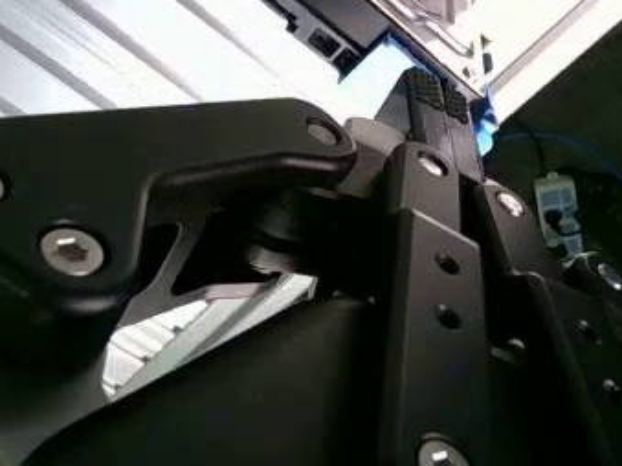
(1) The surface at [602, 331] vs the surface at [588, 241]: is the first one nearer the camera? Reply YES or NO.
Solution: YES.
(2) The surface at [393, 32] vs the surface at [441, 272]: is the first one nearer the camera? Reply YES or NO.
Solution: NO.
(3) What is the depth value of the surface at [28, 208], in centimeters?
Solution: 7.6 cm.
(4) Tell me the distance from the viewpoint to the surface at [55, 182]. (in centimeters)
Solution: 8.1 cm.
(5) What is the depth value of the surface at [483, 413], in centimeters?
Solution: 7.4 cm.
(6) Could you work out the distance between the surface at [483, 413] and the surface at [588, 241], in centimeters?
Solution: 139.3 cm.
